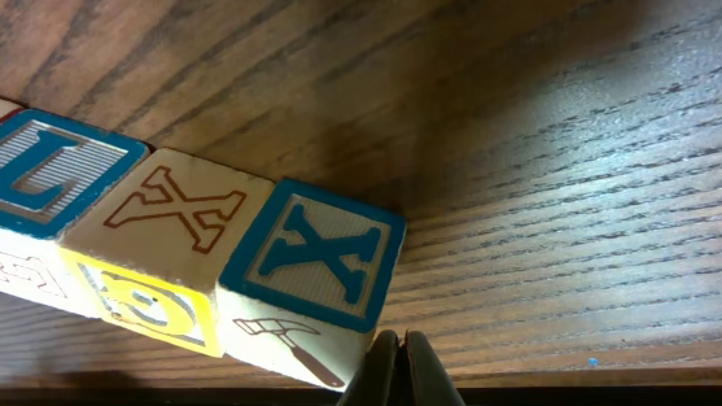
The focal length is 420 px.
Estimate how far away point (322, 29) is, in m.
0.067
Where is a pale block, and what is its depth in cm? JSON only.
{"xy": [149, 245], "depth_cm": 7.9}
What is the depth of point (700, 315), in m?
0.095
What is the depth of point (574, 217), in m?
0.083
